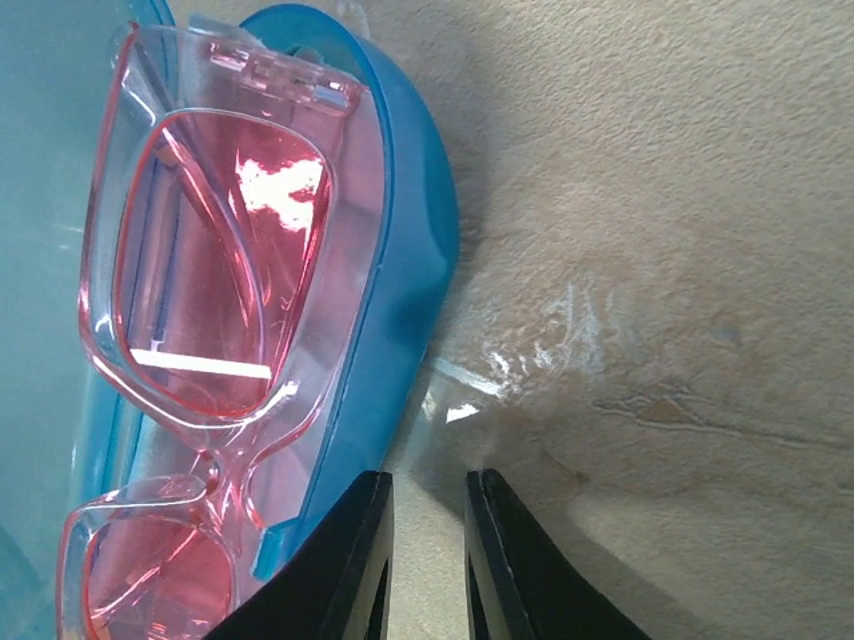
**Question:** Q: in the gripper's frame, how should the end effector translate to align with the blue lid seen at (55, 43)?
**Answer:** Left: 4.6 inches and up: 3.1 inches

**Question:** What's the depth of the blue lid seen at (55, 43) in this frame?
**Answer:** About 6.3 inches

